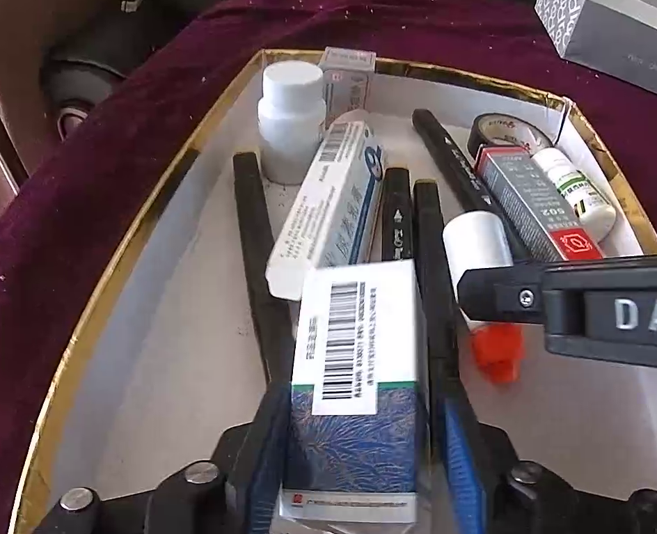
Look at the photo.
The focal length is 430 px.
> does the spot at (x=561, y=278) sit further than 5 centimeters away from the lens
Yes
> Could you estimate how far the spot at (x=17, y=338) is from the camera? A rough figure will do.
15 centimeters
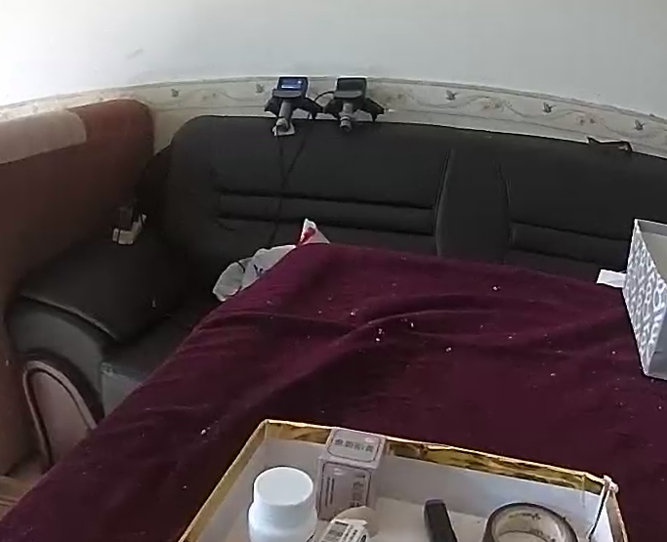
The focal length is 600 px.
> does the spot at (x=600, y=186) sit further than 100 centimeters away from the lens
Yes
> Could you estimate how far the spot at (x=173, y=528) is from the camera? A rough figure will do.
31 centimeters
